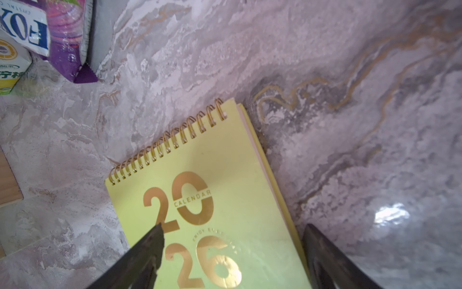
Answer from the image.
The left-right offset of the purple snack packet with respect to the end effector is 152 mm left.
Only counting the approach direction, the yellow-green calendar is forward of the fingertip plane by 26 mm.
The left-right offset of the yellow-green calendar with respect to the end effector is 24 mm left.
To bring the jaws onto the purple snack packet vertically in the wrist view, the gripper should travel 108 mm up.
